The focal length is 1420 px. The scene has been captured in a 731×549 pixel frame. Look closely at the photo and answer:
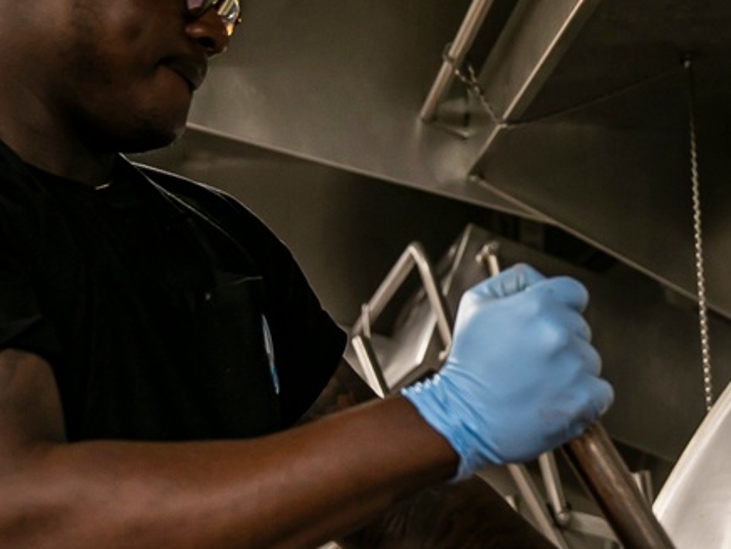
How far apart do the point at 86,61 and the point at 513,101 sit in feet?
4.11

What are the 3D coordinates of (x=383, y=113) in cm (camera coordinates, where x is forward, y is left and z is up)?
(289, -4, 32)

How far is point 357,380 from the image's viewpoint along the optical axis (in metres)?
1.36

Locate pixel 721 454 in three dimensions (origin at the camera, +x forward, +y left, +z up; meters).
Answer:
(1.90, -0.49, -0.24)

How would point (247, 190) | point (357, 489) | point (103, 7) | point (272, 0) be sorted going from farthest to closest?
point (247, 190) > point (272, 0) > point (103, 7) > point (357, 489)

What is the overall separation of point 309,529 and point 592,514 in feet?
6.49

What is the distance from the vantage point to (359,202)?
351 centimetres

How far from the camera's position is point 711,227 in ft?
8.29

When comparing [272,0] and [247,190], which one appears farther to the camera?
[247,190]

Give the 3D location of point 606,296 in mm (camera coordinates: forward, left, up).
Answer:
(2967, -507, -45)

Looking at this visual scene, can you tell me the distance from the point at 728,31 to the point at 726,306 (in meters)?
0.65

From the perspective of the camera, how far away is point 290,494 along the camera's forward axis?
0.85 meters

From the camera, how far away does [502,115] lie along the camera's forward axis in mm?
2428

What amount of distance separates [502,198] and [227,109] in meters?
0.58

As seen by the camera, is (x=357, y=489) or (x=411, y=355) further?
(x=411, y=355)

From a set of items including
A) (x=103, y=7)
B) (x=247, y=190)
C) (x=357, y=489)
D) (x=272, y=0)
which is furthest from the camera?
(x=247, y=190)

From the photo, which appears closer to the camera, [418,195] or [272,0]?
[272,0]

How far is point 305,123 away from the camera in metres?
2.89

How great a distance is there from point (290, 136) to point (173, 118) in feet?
5.51

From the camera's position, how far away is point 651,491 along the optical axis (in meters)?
2.94

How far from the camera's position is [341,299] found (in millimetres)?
3481

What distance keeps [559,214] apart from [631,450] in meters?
0.76

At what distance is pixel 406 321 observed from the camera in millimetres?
3210
